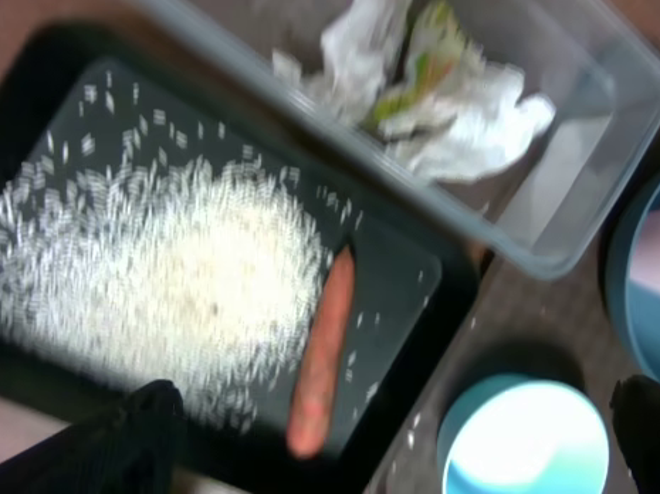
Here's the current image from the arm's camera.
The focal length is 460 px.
Relative to the black tray at (71, 54), is steering to the right a move toward or away from it? Return JSON. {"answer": "away from"}
Which side, right or left, should the arm veer to deliberately nudge the black tray at (71, 54)? Return JSON. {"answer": "left"}
If the carrot slid a bit leftward in the camera's view, would the room between it and the gripper become smaller or larger? Return JSON. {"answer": "larger"}
